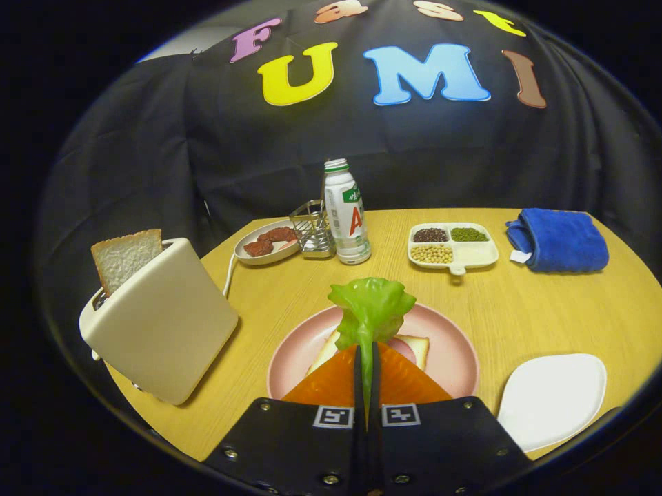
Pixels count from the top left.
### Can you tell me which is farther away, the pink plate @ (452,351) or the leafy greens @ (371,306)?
The pink plate.

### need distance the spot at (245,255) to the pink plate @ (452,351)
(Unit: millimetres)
470 mm.

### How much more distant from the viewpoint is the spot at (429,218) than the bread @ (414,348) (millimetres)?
336 mm.

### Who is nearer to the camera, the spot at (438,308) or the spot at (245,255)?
The spot at (438,308).

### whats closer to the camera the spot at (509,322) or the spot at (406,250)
The spot at (509,322).

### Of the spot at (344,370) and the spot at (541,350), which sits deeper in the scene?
The spot at (541,350).

